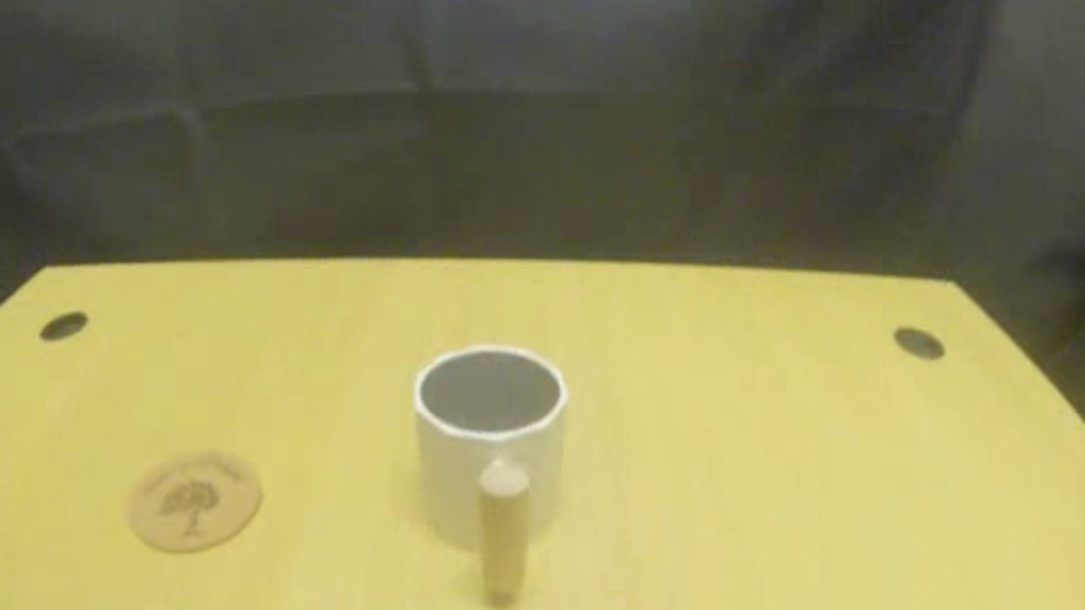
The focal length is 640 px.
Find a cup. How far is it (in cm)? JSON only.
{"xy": [488, 392], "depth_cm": 36.7}
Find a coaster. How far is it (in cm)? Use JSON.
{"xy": [193, 502], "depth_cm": 36.9}
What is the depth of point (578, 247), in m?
0.697
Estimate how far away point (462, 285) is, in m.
0.624
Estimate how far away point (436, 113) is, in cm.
62.8
